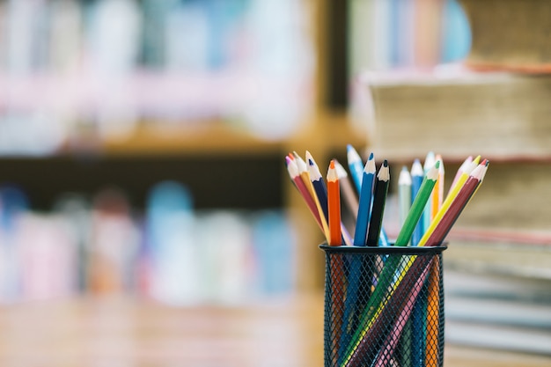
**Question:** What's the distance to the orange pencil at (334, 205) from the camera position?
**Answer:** 81.1 cm

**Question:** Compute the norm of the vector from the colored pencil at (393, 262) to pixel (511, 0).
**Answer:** 37.6 cm

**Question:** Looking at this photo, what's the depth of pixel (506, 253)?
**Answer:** 103.5 cm

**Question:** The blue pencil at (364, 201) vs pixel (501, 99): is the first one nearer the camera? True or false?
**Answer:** True

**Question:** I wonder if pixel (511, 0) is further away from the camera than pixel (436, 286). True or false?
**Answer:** True

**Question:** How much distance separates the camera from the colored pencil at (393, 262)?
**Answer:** 82.1 cm

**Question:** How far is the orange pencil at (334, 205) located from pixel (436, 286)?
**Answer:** 9.8 cm

